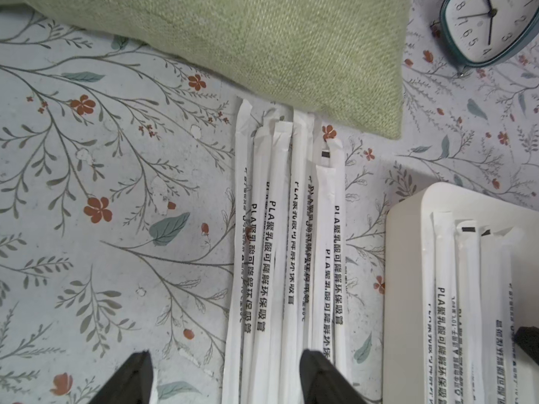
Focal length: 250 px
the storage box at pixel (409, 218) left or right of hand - Right
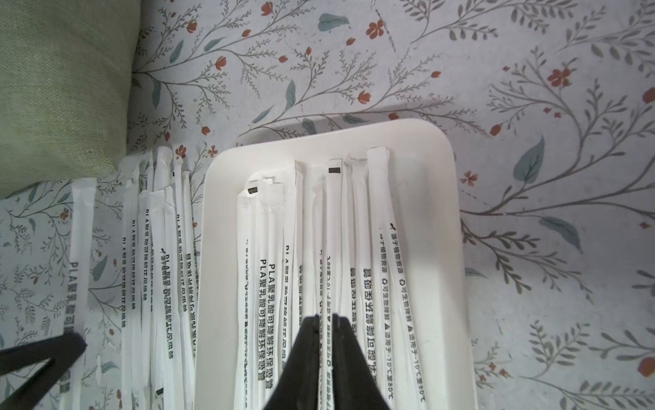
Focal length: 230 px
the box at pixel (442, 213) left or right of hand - Right
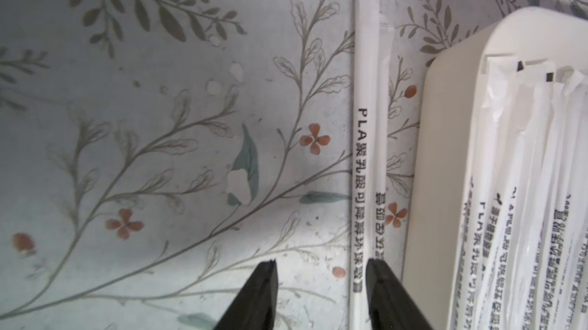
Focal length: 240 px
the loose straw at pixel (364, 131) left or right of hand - Right
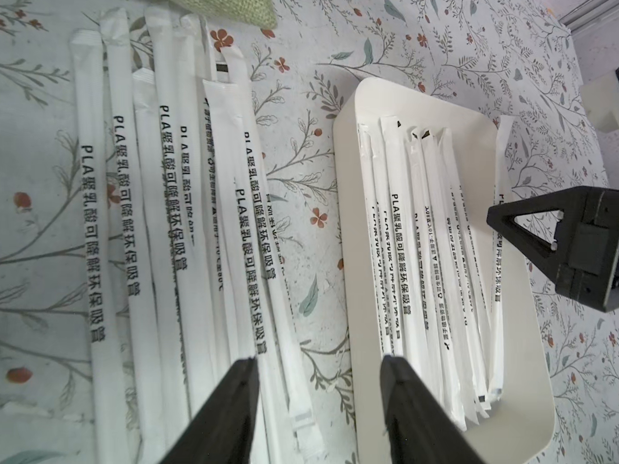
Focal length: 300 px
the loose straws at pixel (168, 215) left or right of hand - Left
